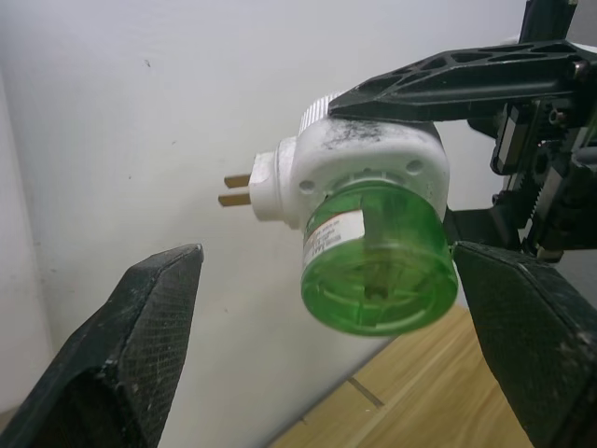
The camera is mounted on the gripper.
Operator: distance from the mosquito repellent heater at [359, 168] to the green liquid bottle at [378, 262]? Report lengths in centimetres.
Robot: About 2.9 centimeters
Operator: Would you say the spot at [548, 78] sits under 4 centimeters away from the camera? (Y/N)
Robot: N
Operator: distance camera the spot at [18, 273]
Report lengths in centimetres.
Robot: About 14.4 centimeters
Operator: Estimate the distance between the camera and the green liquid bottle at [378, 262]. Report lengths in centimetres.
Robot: About 9.4 centimeters
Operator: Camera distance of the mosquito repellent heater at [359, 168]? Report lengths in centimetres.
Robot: About 10.7 centimeters
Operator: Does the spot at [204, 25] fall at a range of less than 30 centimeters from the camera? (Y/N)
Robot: Y
